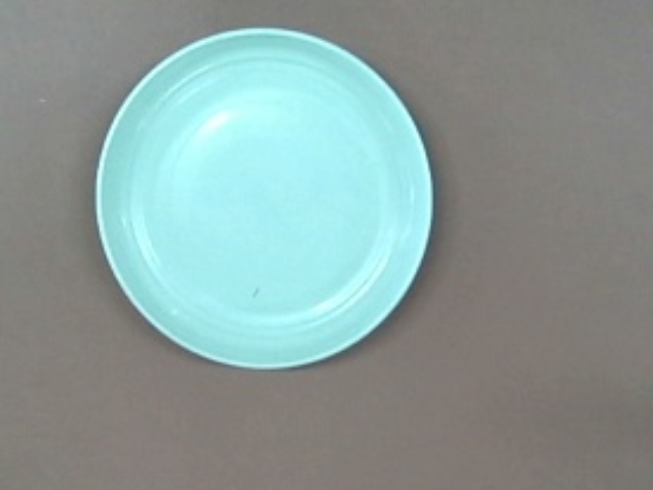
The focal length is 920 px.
Estimate the camera's range to the spot at pixel (606,450).
Answer:
22.8 inches
Tell me the distance from the camera to the spot at pixel (69,370).
Answer:
23.1 inches
Estimate the distance between the camera and the spot at pixel (538,91).
Answer:
22.2 inches
How far is the spot at pixel (332,164) from where the picture was taken?
Answer:
22.2 inches
Please tell me the depth of the spot at pixel (450,282) as seen from the camera.
Answer:
22.6 inches
